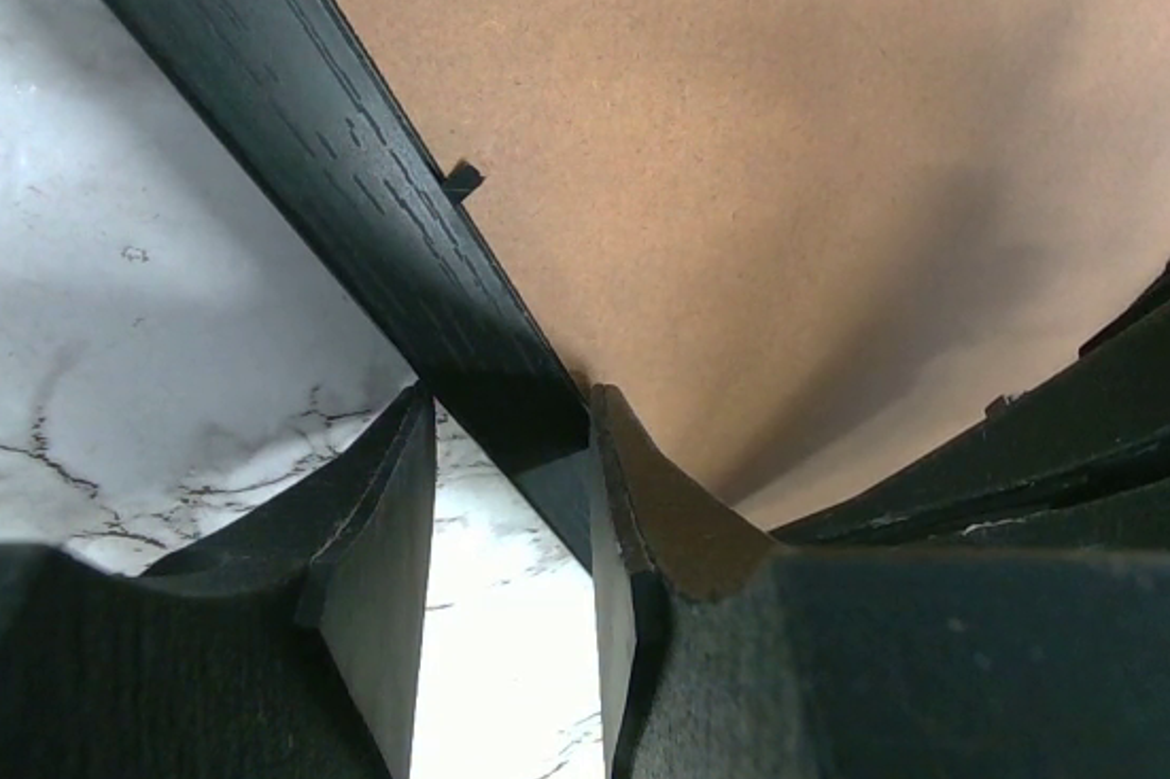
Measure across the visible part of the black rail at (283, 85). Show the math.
Real size ≈ 1.9 cm
Edge pixels: (219, 140), (349, 30)
Size in pixels = sqrt((349 - 219)^2 + (140 - 30)^2) = 170 px
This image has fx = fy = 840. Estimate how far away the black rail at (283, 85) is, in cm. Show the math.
Distance from the camera = focal length * real size / size in pixels = 840 * 1.9 / 170 = 9.4 cm
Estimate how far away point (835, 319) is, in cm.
18.8
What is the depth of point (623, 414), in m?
0.126
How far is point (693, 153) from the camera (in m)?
0.140
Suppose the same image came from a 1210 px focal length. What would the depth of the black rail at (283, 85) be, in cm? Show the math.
Distance from the camera = focal length * real size / size in pixels = 1210 * 1.9 / 170 = 13.5 cm
